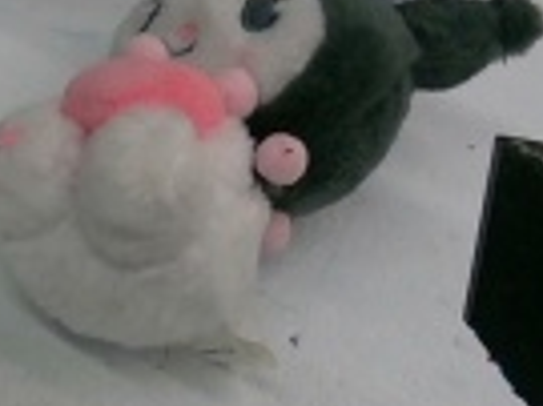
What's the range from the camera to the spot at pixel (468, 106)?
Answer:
0.26 m
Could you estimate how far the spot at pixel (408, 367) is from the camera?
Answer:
0.20 m
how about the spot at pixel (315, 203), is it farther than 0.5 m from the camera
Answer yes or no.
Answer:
No
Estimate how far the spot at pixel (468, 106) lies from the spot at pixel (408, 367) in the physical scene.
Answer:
0.09 m
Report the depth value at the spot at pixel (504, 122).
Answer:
0.26 m
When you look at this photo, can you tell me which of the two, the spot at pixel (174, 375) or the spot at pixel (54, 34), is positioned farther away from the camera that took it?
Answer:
The spot at pixel (54, 34)
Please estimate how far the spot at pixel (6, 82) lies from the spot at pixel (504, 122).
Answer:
0.14 m
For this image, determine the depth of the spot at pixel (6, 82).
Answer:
0.22 m
